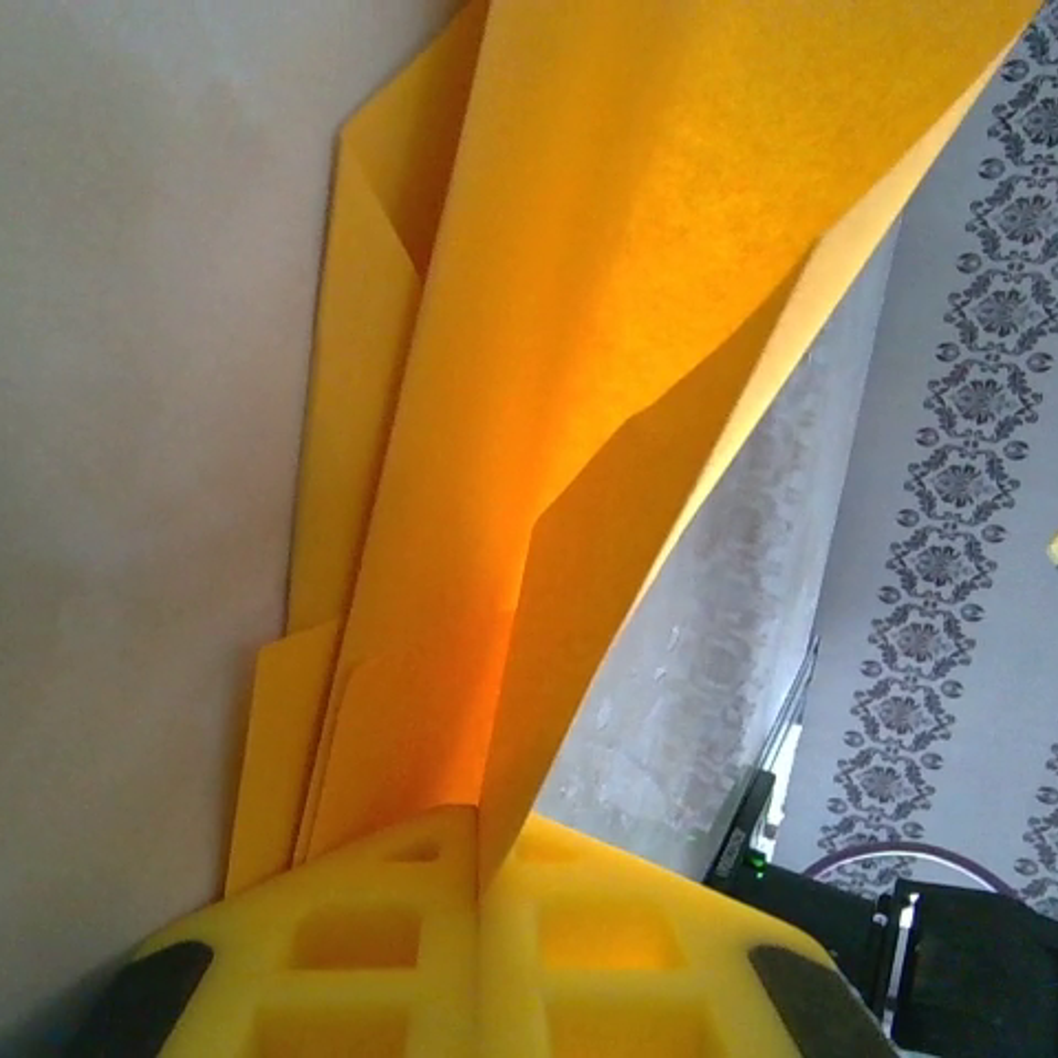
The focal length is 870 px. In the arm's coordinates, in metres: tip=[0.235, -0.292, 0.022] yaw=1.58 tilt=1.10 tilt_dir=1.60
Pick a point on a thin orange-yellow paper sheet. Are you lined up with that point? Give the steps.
Thin orange-yellow paper sheet: at (684, 175)
Spot straight below the gripper: (397, 822)
Error right in the image ≈ 0.023 m
Error up in the image ≈ 0.068 m
Image right, in the arm's axes = (cos(yaw), sin(yaw)) = (cos(1.58), sin(1.58)) = (-0.009, 1.000)
Image up, in the arm's axes = (-sin(yaw), cos(yaw)) = (-1.000, -0.009)
Move = error right × image right + error up × image up = 0.023 × (-0.009, 1.000) + 0.068 × (-1.000, -0.009) = (-0.068, 0.022) m
New position = tip + move = (0.235, -0.292) + (-0.068, 0.022) = (0.167, -0.270) m
Length of the move = √((-0.068)² + 0.022²) = 0.071 m
Lined up (within 0.02 m)? 0.071 ≥ 0.02, so no
